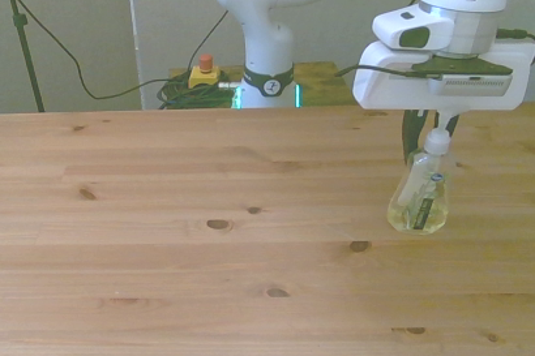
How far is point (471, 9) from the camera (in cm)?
55.0
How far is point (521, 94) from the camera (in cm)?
61.5
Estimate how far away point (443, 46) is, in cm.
56.4
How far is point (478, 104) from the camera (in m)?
0.621
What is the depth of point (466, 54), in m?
0.577
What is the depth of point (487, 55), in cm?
59.1
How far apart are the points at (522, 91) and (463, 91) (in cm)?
7.0
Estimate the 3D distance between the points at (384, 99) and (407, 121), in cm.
5.3
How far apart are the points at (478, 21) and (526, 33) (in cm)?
9.3
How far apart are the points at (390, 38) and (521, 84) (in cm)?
17.9
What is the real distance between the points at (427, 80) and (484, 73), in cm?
6.7
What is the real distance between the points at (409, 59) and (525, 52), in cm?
13.4
